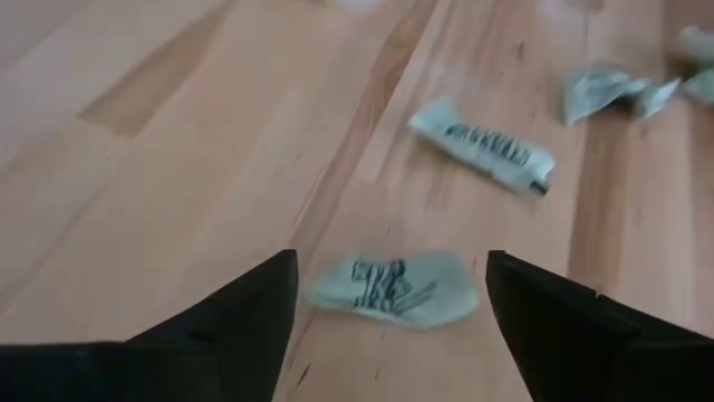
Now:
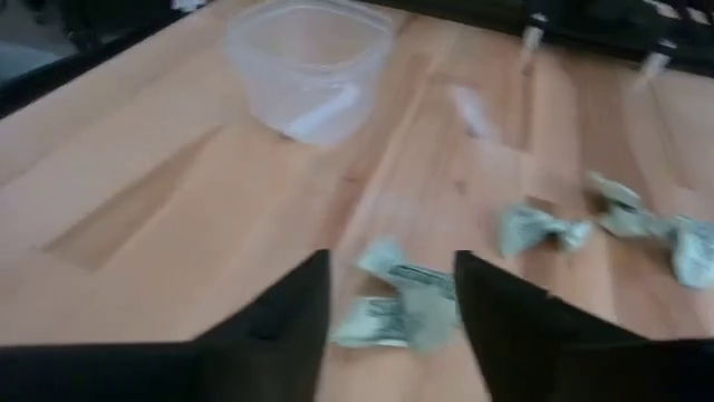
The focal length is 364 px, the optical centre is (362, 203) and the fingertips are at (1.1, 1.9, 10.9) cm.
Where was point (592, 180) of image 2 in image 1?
[682, 39]
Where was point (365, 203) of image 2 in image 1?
[413, 66]
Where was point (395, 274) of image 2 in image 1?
[450, 135]
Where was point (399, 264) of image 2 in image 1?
[455, 124]
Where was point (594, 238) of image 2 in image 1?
[674, 105]
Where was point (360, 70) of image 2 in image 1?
out of view
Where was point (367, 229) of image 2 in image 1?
[417, 91]
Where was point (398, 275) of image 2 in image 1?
[454, 135]
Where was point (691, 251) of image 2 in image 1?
out of view
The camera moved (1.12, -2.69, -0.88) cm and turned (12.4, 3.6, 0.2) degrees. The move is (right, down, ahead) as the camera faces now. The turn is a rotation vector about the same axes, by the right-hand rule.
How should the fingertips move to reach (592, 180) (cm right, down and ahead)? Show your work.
Match in image 1: (682, 39)
Lens distortion: small
Without the rotation = (682, 39) rotated by (-12.4, -3.6, -0.2) degrees = (624, 131)
Disparity in y = 131 − 180 = -49 px
Pixels from centre = 131 − 203 = -72 px
Depth = (focal length × move down − pixels from centre × move ahead) ÷ disparity = (364 × (-2.69) − (-72) × (-0.88)) ÷ (-49) = (-979.16 − 63.36) ÷ (-49) = -1042.52 ÷ (-49) = 21.3 cm
Right of the camera ≈ 13.7 cm
Down from the camera ≈ -1.4 cm
From the fingertips = (right, down, depth) − fingertips = (13.7, -1.4, 21.3) − (1.1, 1.9, 10.9) = (12.6, -3.3, 10.4) cm
Between the fingers? no
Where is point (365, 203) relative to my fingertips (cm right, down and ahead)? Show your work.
Match in image 1: (413, 66)
Lens distortion: small
Without the rotation = (413, 66) rotated by (-12.4, -3.6, -0.2) degrees = (387, 151)
Disparity in y = 151 − 203 = -52 px
Pixels from centre = 151 − 203 = -52 px
Depth = (focal length × move down − pixels from centre × move ahead) ÷ disparity = (364 × (-2.69) − (-52) × (-0.88)) ÷ (-52) = (-979.16 − 45.76) ÷ (-52) = -1024.92 ÷ (-52) = 19.7 cm
Right of the camera = (x − centre x) × depth ÷ focal length = (365 − 362) × 19.7 ÷ 364 = 0.2 cm
Down from the camera = (y − centre y) × depth ÷ focal length = (203 − 203) × 19.7 ÷ 364 = 0.0 cm
From the fingertips = (right, down, depth) − fingertips = (0.2, 0.0, 19.7) − (1.1, 1.9, 10.9) = (-0.9, -1.9, 8.8) cm
Between the fingers? no
